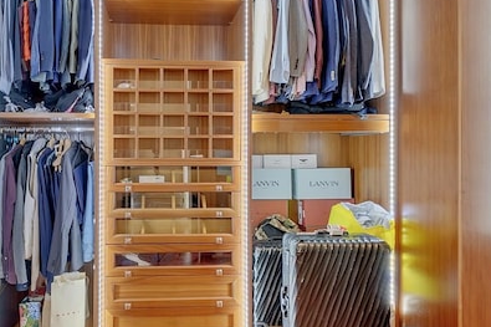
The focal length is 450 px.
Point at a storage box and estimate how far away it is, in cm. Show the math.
Pixel: (322, 183)
Endpoints: (292, 184), (349, 183)
Size in the image = √((349 − 292)² + (184 − 183)²) = 57 px
True size ≈ 35.6 cm
Distance from the camera = focal length × true size / size in the image = 450 × 35.6 / 57 = 281.1 cm
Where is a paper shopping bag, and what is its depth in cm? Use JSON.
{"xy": [67, 308], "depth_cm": 235.0}
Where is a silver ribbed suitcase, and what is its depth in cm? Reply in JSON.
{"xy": [336, 308], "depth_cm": 210.2}
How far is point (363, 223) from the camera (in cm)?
247.3
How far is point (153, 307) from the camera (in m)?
2.338
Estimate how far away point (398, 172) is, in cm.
243.4
